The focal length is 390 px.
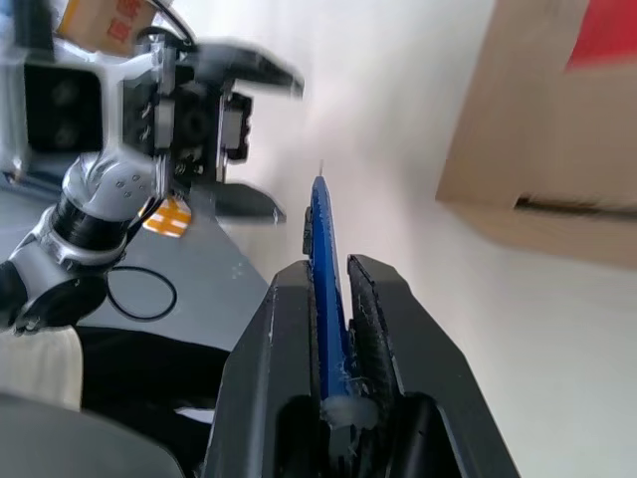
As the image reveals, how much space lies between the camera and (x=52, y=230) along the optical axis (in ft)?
1.03

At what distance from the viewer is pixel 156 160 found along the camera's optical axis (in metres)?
0.20

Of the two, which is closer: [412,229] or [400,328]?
[400,328]

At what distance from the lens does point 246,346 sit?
0.07m

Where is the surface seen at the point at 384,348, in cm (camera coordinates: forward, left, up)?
(6.5, -1.2, -1.9)

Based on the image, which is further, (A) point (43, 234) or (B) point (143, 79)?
(A) point (43, 234)

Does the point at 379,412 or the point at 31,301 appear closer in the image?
the point at 379,412

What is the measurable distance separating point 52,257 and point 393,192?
0.28 meters

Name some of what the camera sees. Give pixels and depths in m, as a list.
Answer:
- cutter [323,250]: 0.095 m

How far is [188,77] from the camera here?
0.20m

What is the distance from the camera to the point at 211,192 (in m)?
0.21

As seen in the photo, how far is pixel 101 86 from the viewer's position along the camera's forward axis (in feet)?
0.62

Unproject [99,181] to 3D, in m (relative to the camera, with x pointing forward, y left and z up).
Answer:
(0.279, 0.149, 0.036)

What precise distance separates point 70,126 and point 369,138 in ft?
0.59

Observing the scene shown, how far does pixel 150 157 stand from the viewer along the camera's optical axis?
0.666 ft

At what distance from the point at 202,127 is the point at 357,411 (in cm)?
18.3

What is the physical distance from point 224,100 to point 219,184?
45 millimetres

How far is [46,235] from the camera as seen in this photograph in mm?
316
